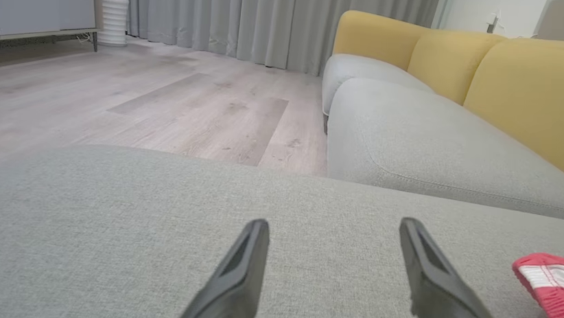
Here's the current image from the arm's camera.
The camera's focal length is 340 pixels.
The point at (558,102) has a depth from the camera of 0.905 m.
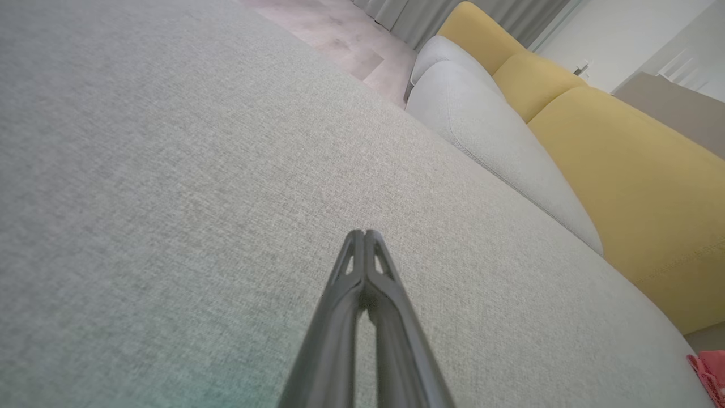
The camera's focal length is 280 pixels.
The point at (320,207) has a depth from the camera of 0.168 m.
